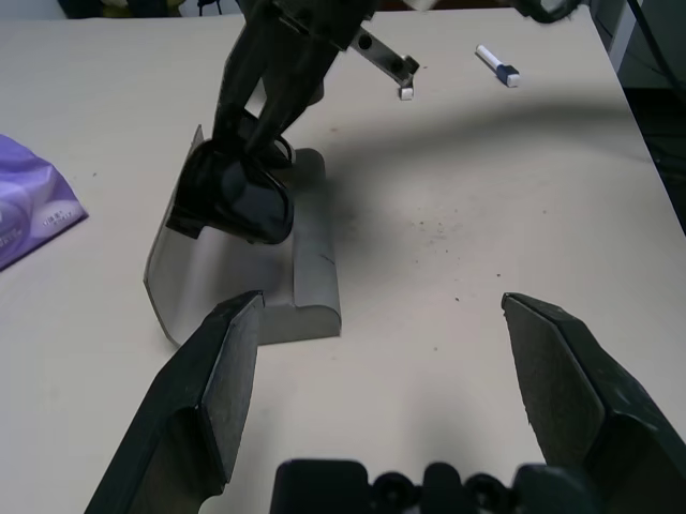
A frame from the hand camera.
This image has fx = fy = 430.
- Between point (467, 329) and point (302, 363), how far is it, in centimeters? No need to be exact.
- The distance is about 8 cm.
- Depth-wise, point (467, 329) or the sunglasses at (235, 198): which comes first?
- The sunglasses at (235, 198), I think.
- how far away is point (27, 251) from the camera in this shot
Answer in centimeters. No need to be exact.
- The depth is 28 cm.
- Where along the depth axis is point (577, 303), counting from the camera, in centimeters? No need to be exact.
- Somewhere near 21 cm.
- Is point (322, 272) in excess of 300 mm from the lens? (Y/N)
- N
